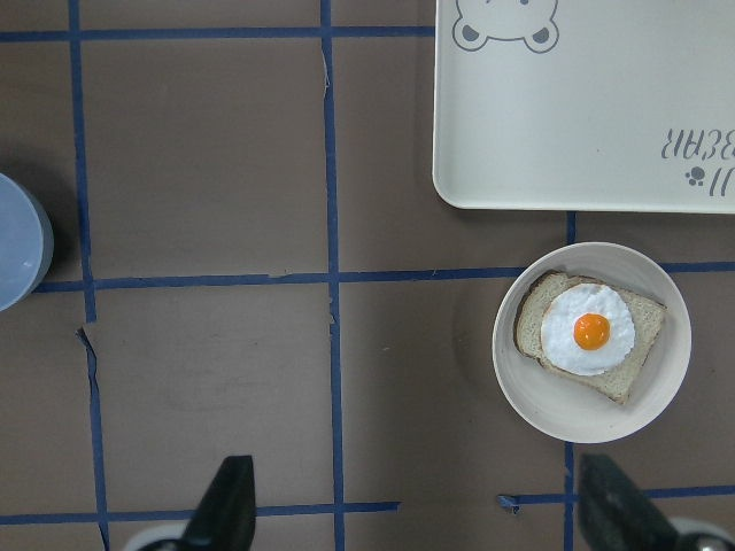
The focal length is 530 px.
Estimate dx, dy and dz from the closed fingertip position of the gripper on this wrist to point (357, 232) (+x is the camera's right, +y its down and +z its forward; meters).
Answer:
(-0.025, -0.103, 0.370)

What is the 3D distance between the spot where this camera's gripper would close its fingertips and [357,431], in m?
0.397

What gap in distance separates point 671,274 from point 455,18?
337 mm

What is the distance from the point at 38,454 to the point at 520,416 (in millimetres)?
482

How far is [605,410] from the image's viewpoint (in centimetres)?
54.1

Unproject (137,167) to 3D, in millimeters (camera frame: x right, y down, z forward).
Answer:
(-227, -108, 518)

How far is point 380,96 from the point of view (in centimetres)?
52.2

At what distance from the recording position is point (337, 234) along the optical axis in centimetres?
52.9

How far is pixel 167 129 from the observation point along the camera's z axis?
51.7 centimetres

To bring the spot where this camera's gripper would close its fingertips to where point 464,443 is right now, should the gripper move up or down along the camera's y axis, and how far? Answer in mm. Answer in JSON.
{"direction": "down", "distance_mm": 113}

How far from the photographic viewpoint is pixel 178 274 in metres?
0.527

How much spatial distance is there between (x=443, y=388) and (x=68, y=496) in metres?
0.396

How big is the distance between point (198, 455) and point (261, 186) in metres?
0.278

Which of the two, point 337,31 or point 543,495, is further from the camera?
point 543,495

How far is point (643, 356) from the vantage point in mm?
528

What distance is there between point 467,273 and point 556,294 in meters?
0.087

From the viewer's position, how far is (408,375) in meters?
0.542

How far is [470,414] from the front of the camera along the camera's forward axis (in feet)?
1.793

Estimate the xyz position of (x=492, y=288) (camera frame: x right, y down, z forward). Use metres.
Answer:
(0.123, 0.011, 0.539)

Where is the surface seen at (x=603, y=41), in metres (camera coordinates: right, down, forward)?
(0.229, -0.233, 0.524)

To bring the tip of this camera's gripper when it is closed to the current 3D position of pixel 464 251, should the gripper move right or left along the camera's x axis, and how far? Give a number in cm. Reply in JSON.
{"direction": "right", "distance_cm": 8.2}

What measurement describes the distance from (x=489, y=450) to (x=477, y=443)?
0.015m

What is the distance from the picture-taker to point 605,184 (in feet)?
1.749
